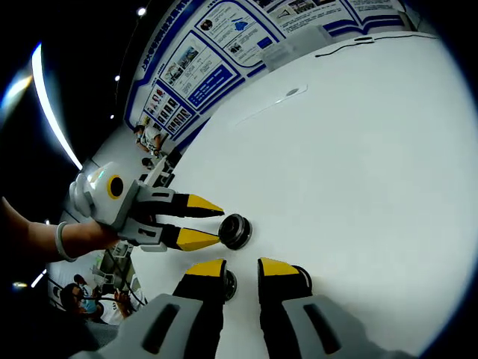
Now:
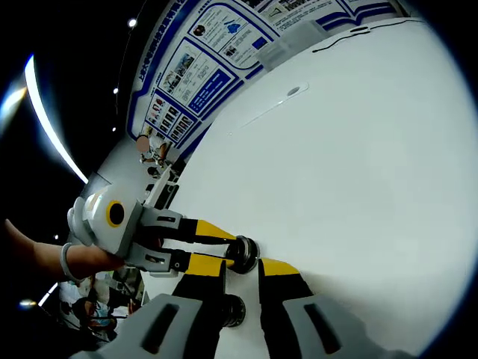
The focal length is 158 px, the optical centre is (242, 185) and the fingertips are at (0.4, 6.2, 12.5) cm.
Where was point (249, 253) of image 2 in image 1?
[243, 229]
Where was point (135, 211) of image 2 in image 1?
[133, 187]
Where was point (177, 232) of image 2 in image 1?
[169, 206]
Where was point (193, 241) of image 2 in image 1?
[183, 216]
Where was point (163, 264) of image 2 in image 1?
[154, 237]
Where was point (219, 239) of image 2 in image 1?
[207, 211]
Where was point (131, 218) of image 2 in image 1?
[128, 193]
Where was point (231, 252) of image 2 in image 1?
[225, 229]
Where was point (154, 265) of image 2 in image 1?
[146, 238]
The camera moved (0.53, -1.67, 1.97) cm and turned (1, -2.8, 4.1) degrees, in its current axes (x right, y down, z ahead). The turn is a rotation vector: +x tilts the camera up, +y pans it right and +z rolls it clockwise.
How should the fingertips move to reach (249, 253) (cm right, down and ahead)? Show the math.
Match in image 1: (243, 229)
Lens distortion: too large to triangulate
Estimated depth ≈ 15.3 cm
Right of the camera ≈ 0.8 cm
Down from the camera ≈ 7.0 cm
Offset = (right, down, depth) - fingertips = (0.8, 7.0, 15.3) - (0.4, 6.2, 12.5) = (0.4, 0.8, 2.8) cm
Between the fingers? no
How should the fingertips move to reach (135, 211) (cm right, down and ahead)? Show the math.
Match in image 1: (133, 187)
Lens distortion: too large to triangulate
Estimated depth ≈ 15.5 cm
Right of the camera ≈ -12.6 cm
Down from the camera ≈ 3.1 cm
Offset = (right, down, depth) - fingertips = (-12.6, 3.1, 15.5) - (0.4, 6.2, 12.5) = (-13.0, -3.1, 3.0) cm
Between the fingers? no
